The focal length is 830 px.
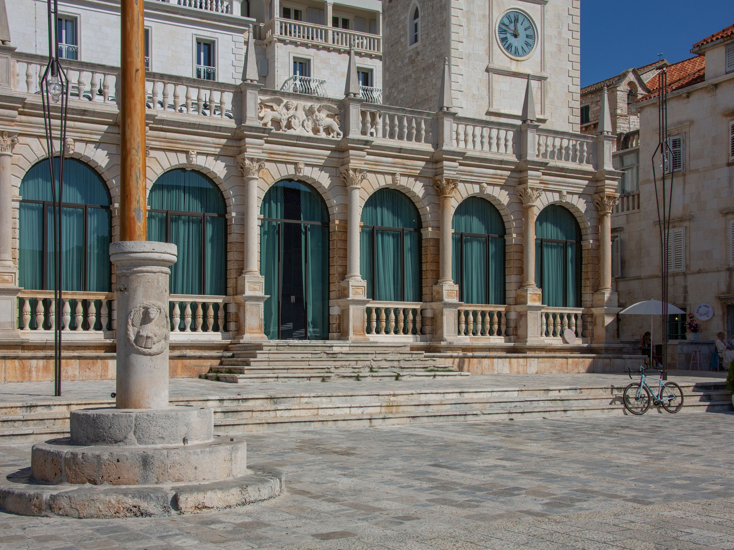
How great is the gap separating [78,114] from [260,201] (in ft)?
15.5

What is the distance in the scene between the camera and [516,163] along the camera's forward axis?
969 inches

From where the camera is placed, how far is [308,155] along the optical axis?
70.8ft

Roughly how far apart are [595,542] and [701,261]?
1121 inches

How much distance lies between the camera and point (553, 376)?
22.5 meters

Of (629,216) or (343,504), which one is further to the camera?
(629,216)

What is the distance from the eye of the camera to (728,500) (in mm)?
8224

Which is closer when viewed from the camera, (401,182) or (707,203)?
(401,182)

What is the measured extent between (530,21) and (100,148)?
1580 cm

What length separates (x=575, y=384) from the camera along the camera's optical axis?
18872 millimetres

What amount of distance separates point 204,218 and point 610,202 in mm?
13155

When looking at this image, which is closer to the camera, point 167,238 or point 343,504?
point 343,504

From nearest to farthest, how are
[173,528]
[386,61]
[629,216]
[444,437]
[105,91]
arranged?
[173,528]
[444,437]
[105,91]
[386,61]
[629,216]

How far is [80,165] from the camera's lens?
756 inches

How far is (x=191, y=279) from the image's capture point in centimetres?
2038

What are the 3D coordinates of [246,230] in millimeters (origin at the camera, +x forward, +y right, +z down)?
(20439, -2966, -1097)

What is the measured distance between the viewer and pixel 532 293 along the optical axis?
79.8ft

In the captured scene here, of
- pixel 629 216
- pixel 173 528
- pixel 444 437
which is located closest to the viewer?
pixel 173 528

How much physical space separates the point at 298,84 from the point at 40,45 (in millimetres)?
14886

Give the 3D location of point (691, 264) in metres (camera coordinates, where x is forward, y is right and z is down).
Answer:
(32.90, 12.85, -0.41)

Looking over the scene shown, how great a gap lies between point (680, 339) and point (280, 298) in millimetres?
18662

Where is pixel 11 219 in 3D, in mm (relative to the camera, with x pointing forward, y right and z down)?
(17989, -7687, -1208)

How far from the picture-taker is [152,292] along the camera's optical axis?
8408 mm
